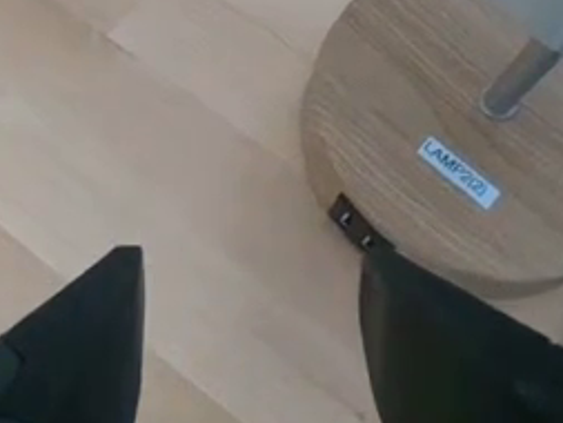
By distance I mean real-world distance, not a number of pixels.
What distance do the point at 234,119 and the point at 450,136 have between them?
0.088 meters

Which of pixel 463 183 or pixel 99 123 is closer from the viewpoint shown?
pixel 463 183

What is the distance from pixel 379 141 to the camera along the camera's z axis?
277 millimetres

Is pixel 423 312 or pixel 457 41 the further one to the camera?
pixel 457 41

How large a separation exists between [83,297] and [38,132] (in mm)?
230

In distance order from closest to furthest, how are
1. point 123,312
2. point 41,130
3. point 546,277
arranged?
point 123,312 → point 546,277 → point 41,130

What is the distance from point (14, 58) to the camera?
0.995ft

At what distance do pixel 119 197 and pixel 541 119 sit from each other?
167mm

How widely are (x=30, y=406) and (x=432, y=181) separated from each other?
229 mm

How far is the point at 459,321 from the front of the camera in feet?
0.273

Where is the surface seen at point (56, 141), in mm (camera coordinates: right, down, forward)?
(-95, -29, 295)

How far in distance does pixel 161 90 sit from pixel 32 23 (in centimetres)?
6.7

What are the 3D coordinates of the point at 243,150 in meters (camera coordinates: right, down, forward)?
(-0.017, -0.026, 0.305)

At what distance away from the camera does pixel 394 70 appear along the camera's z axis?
28.6 centimetres

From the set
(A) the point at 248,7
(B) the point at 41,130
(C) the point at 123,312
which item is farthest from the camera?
(A) the point at 248,7

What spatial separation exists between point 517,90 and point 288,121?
0.093m

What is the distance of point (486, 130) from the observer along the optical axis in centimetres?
28.3

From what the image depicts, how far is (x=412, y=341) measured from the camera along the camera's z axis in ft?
0.295

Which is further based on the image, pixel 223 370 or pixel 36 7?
pixel 36 7

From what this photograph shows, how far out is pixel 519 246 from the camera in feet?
0.892

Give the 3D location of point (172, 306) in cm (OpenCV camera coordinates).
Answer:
(-4.3, 3.6, 28.2)

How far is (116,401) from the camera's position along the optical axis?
0.083m

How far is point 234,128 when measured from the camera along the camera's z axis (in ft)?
1.007
